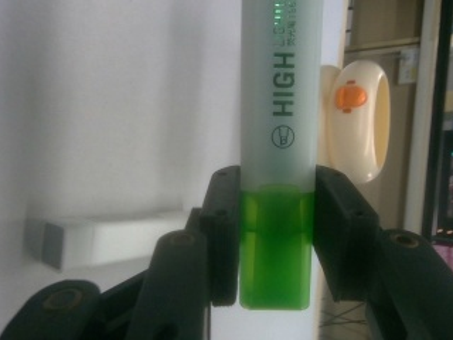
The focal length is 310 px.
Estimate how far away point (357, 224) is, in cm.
6.9
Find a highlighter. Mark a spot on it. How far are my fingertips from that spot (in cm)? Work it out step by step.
Where the fingertips would meet: at (272, 193), depth: about 11.2 cm
Highlighter: at (281, 31), depth: about 7.7 cm
Forward = object depth - fingertip depth = 7.7 - 11.2 = -3.5 cm
Right of the fingertips: about -0.1 cm
Down from the fingertips: about -4.3 cm
Distance = sqrt(forward^2 + right^2 + down^2) = sqrt((-3.5)^2 + (-0.1)^2 + (-4.3)^2) = 5.5 cm
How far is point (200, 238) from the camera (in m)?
0.069
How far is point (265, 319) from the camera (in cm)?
32.1
